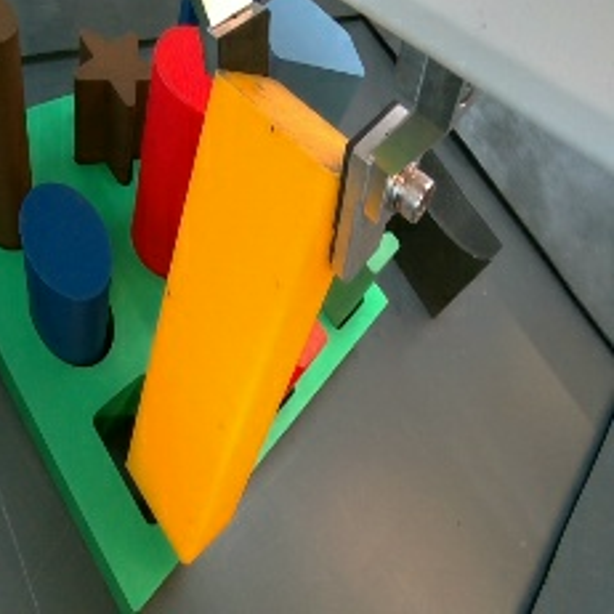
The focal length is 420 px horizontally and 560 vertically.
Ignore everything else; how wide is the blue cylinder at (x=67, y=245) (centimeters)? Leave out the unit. 3.6
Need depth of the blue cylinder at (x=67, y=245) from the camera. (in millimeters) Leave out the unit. 193
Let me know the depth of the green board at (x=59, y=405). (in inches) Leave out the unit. 8.3
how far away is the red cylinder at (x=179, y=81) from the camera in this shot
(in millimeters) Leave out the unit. 195
